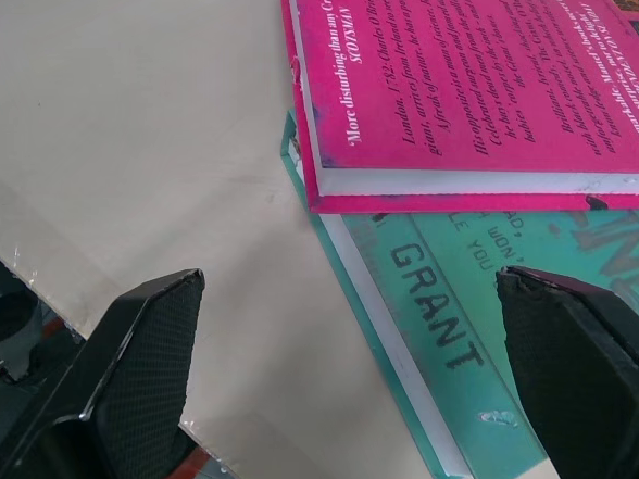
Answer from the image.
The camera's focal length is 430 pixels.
Looking through the camera, the surface at (235, 452) is about 135 mm away.
The 3D distance between the surface at (235, 452) and the surface at (255, 116) comes to 140 mm.
The surface at (52, 136) sits 175 mm from the camera.
The camera's distance to the surface at (439, 419) comes out to 132 mm.
Between the surface at (123, 142) and the surface at (328, 129), the one that lies farther from the camera is the surface at (123, 142).
Along the camera's viewing axis, the surface at (574, 448) is 70 mm out.
